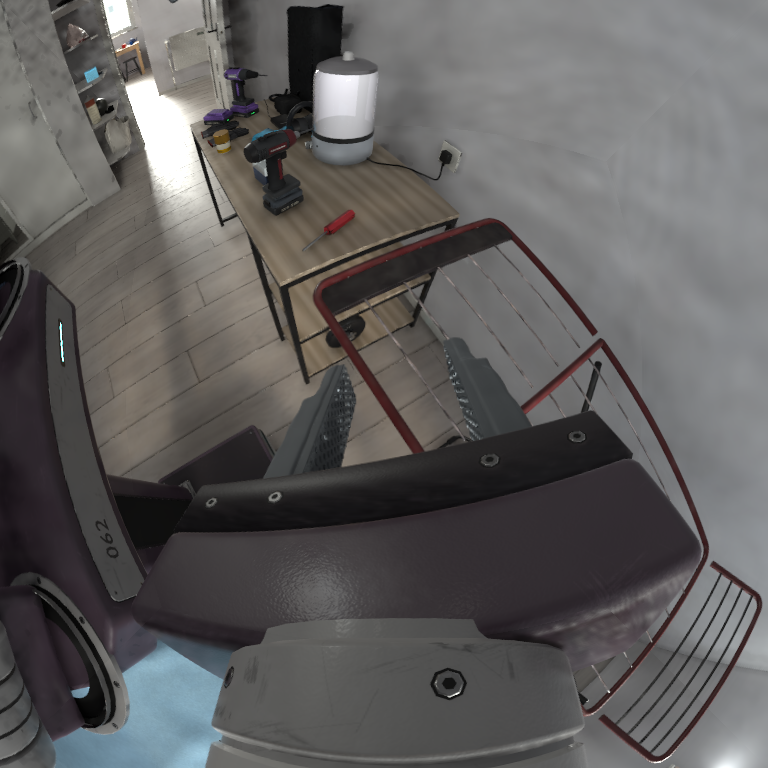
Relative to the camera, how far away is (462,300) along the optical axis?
123.4cm

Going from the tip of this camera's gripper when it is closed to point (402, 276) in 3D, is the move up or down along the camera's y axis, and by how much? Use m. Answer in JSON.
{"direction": "up", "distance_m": 0.170}

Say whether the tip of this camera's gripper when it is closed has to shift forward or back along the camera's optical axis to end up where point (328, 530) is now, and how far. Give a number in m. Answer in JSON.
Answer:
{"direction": "back", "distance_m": 0.126}

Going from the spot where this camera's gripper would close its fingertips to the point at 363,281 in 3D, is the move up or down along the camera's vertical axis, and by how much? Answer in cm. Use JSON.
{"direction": "up", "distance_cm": 15.7}

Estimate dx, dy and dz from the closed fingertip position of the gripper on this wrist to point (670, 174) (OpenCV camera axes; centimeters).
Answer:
(54.9, -40.0, 18.5)

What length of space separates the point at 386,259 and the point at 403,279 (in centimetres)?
5.1

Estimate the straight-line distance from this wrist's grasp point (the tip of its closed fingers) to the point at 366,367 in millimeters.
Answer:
274

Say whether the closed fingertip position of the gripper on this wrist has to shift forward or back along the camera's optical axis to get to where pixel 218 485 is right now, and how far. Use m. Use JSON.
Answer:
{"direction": "back", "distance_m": 0.102}

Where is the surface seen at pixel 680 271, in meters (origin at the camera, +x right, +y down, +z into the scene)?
(0.624, -0.237, 0.464)

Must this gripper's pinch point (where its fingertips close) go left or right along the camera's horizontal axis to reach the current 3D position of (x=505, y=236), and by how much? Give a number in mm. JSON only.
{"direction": "right", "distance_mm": 241}

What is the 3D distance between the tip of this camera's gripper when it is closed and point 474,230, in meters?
0.53

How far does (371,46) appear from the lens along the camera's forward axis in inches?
29.18

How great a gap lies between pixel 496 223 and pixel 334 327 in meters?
0.42

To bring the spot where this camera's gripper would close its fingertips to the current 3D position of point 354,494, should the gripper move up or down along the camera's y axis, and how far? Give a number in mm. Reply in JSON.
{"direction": "down", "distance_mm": 31}

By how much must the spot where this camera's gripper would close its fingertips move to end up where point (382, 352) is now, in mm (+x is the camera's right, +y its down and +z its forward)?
(-15, -134, 1285)

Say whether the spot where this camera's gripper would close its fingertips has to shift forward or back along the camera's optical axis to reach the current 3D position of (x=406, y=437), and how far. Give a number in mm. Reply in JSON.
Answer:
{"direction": "forward", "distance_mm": 246}

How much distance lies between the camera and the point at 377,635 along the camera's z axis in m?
0.03

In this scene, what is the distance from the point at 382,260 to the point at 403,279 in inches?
2.04

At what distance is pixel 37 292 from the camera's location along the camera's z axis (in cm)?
19.3

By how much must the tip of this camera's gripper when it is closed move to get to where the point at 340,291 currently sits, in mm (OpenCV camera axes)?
(-76, -137, 313)
